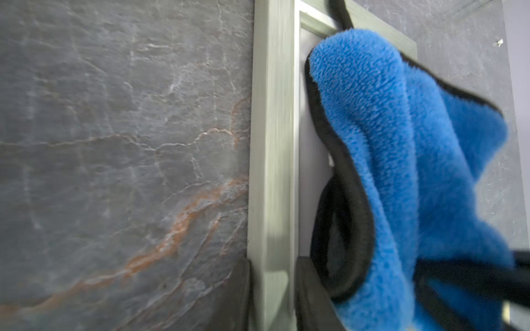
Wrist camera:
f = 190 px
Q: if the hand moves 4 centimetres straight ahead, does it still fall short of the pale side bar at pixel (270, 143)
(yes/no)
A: No
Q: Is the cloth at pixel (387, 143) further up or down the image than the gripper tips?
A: Up
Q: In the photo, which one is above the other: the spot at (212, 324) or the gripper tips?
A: The gripper tips
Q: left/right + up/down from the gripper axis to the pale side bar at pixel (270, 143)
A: 0.2 centimetres to the right, 5.6 centimetres up
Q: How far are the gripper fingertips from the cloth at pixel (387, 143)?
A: Roughly 8.3 centimetres
